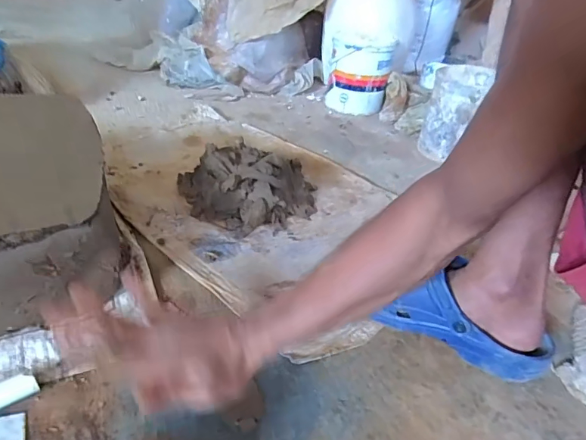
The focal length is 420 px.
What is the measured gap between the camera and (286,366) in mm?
492

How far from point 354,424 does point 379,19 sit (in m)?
1.139

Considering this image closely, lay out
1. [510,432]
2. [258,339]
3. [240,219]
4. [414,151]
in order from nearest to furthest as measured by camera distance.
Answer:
1. [258,339]
2. [510,432]
3. [240,219]
4. [414,151]

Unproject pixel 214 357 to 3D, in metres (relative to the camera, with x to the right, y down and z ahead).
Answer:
(-0.072, 0.125, 0.377)

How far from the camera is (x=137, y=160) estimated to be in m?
0.850

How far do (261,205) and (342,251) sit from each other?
30.8cm

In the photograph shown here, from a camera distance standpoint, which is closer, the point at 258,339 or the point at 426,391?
the point at 258,339

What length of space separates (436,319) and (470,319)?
1.45 inches

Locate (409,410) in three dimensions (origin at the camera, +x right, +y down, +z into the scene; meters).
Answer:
(0.127, 0.209, 0.473)

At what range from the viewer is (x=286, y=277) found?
23.93 inches

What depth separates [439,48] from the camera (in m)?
1.561

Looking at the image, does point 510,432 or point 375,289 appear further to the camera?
point 510,432

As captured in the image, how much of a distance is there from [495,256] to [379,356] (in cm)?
17.7

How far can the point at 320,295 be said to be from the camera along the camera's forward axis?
1.327ft

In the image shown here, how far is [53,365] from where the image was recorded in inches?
17.84

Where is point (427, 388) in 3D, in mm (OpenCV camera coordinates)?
(154, 195, 498)

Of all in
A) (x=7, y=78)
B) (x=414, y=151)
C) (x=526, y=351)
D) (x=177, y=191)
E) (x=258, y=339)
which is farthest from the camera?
(x=7, y=78)

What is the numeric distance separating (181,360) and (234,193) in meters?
0.363

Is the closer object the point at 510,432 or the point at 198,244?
the point at 510,432

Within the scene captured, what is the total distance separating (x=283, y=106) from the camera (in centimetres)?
121.3

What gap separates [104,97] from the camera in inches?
44.56

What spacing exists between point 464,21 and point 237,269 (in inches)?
54.04

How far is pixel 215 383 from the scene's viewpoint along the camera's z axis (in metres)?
0.367
